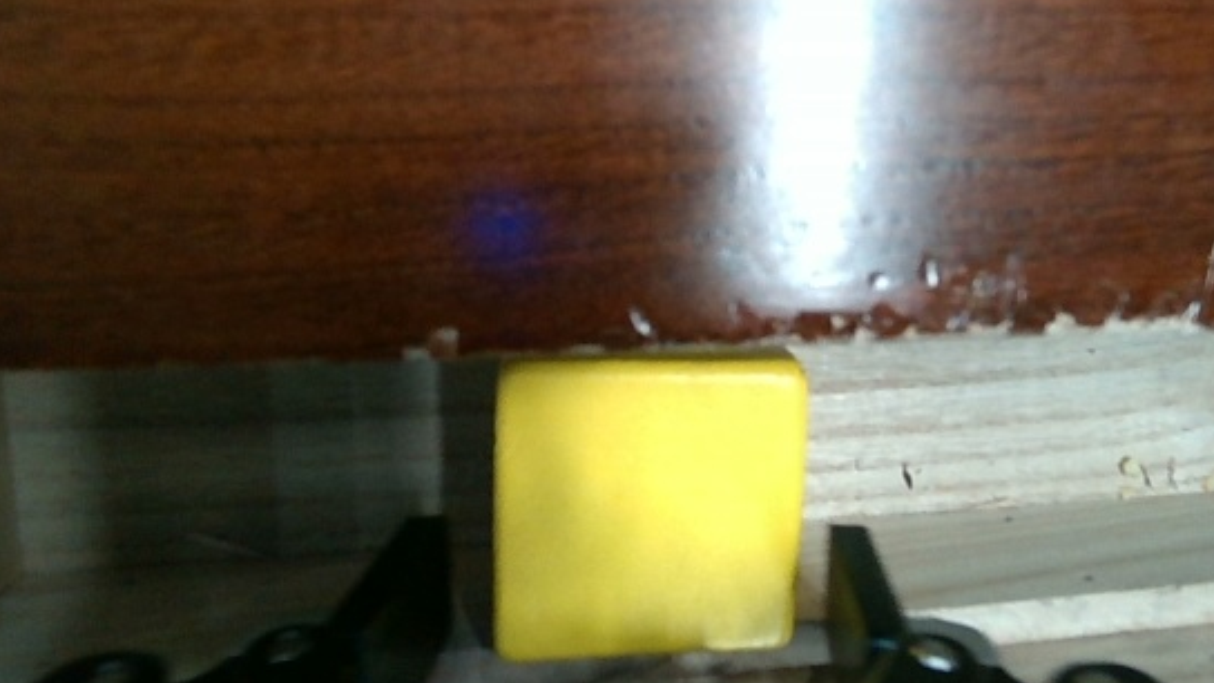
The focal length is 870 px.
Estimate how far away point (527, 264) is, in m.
0.092
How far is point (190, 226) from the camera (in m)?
0.087
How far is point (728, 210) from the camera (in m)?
0.095
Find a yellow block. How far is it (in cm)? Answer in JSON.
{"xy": [646, 469], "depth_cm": 13.6}
